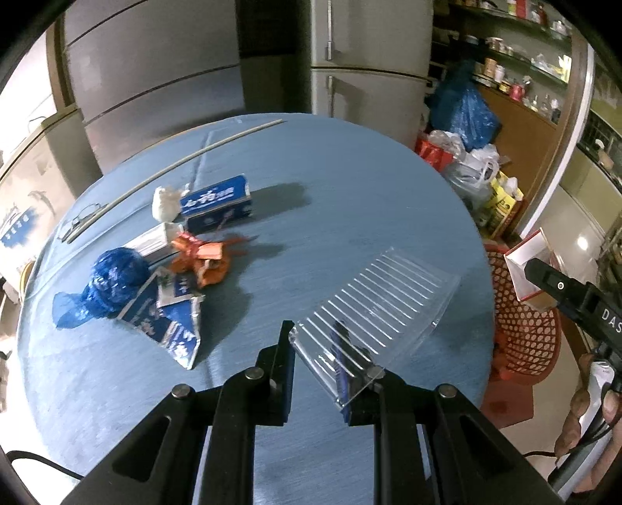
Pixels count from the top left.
Query: Point (260, 331) or point (151, 112), which one's closer?
Result: Point (260, 331)
Query: What depth would a depth sensor at the camera report for point (109, 286)? (Unit: inches)
Result: 7 inches
Query: What's the camera depth reading for point (229, 353)? (Unit: inches)
Result: 7 inches
Query: Report the depth value at point (461, 93). (Unit: inches)
Result: 34 inches
Query: When you look at this photo, can you tell me which of the two, point (279, 416) or point (360, 292), is positioned farther away from the camera that took it?
Result: Point (360, 292)
Query: Determine the distance from point (260, 331) to point (279, 416). (Unit: inches)
Result: 5 inches
